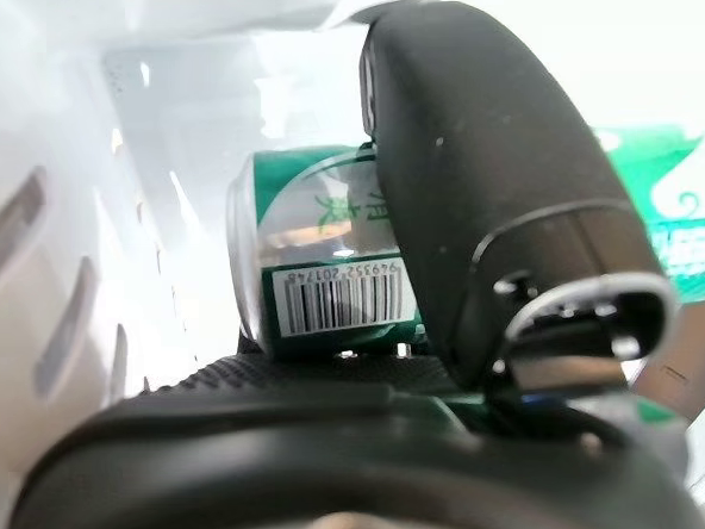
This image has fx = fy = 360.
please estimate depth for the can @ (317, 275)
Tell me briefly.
74 mm, roughly.
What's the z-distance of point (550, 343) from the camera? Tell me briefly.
Around 56 mm.
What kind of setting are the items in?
They appear to be inside a white plastic basket or bin with slots in its side.
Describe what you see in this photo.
A green and silver drink can lies on its side with its barcode facing the camera, inside what looks like a white plastic container with slots in its side. A black device with a rounded body covers part of the can, and more green packaging is visible at the right. A dark, blurry shape fills the bottom of the view.
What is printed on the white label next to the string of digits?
A barcode
